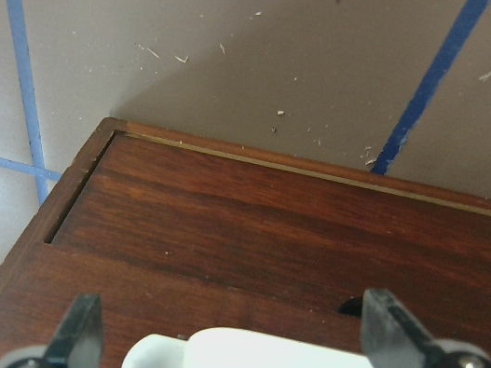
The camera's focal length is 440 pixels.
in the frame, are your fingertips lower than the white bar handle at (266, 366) No.
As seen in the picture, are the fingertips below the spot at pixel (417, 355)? No.
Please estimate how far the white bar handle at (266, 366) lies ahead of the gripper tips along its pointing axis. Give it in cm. I'd say 2.0 centimetres.
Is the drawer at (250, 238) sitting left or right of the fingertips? Confirmed: right.
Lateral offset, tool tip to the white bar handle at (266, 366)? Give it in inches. Around 0.7 inches right.
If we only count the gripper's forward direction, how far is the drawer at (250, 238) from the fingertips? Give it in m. 0.074 metres from the fingertips.
